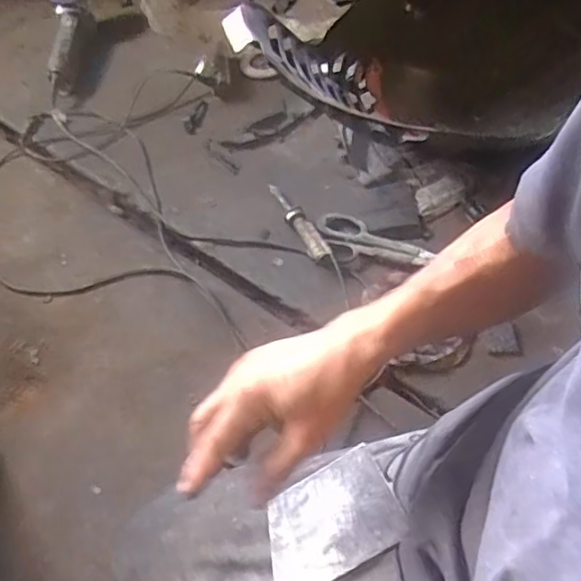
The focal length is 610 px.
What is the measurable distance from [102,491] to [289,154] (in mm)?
593

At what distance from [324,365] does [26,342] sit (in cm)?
62.0

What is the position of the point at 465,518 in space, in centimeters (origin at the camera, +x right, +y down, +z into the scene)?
(12.1, 15.7, 42.3)

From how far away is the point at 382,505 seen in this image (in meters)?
0.465

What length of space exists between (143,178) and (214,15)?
0.436 meters

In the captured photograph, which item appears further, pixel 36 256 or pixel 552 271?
pixel 36 256

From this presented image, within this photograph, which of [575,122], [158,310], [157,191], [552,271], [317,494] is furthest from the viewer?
[157,191]

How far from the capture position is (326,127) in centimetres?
103.9

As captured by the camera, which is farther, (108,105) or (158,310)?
(108,105)

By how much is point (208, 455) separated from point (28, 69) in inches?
40.55

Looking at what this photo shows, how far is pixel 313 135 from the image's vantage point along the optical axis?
1.036m

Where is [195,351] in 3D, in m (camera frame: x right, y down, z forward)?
(-0.132, 0.085, 0.843)

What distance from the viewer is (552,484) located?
0.352m

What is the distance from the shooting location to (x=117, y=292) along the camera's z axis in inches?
34.86

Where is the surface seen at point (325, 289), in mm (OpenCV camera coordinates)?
(51, -2, 875)

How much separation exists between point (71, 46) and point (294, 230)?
0.589 meters

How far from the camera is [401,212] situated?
0.941 m

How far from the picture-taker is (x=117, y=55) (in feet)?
3.741

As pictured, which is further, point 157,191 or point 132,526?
point 157,191

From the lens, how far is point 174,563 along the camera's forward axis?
560 millimetres

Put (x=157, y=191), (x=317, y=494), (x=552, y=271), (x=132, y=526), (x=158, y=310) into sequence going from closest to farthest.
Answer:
(x=552, y=271), (x=317, y=494), (x=132, y=526), (x=158, y=310), (x=157, y=191)

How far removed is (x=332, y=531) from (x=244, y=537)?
0.088 m

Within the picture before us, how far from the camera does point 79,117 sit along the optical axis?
1.083 meters
